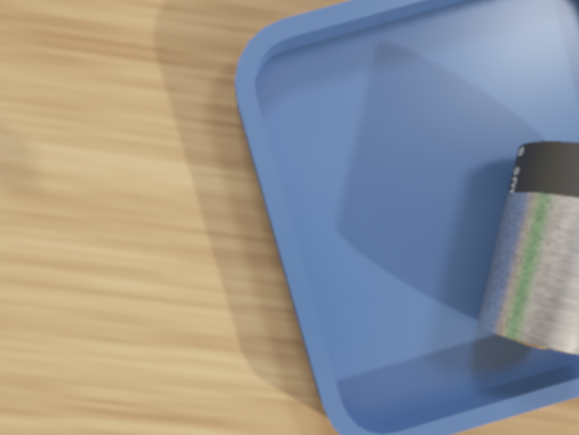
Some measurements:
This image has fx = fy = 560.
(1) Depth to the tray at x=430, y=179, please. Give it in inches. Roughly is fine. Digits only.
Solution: 8
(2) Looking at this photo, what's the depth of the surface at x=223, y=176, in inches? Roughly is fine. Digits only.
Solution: 8
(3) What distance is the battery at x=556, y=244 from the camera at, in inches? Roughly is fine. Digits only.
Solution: 7
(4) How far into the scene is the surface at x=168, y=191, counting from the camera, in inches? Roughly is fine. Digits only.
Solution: 8
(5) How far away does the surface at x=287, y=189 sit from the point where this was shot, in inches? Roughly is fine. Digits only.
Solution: 8
